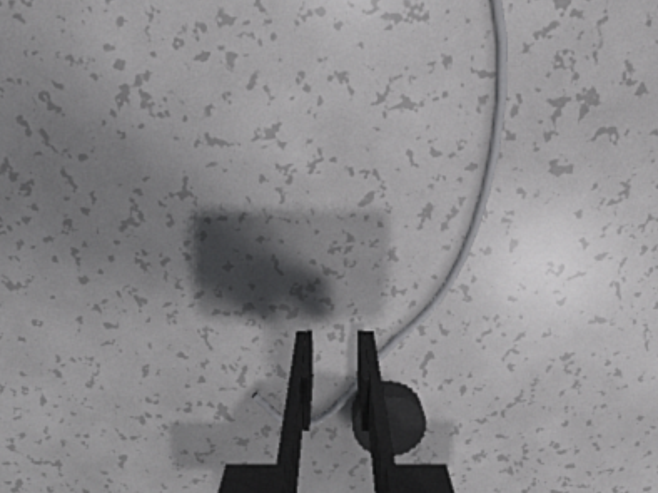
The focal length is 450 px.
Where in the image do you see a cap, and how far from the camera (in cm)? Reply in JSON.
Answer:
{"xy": [399, 416], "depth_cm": 19.8}

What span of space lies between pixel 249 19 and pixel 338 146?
53 mm

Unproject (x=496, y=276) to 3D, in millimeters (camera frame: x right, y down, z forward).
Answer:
(70, 13, 190)

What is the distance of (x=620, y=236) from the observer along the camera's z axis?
0.185 m

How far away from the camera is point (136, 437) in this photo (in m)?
0.213

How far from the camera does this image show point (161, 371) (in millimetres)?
202

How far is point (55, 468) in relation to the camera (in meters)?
0.219

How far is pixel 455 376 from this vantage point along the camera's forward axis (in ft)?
0.675

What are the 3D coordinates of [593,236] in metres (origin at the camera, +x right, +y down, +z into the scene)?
(0.108, -0.004, 0.185)

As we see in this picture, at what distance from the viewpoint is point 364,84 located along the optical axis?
0.165 m

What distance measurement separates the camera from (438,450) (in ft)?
0.719

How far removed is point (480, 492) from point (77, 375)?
0.658 ft

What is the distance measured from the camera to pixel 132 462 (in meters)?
0.218
